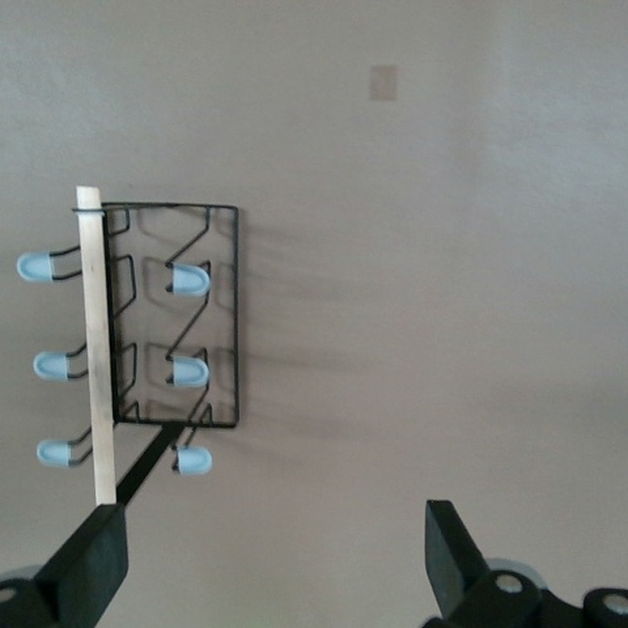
(1) distance from camera to the holder near (182, 315) in centimeters?
Solution: Around 50.7 cm
(2) You're looking through the wrist camera. How would you move to aim straight at the holder near (182, 315) in centimeters?
Solution: Left: 11.8 cm, then up: 3.6 cm
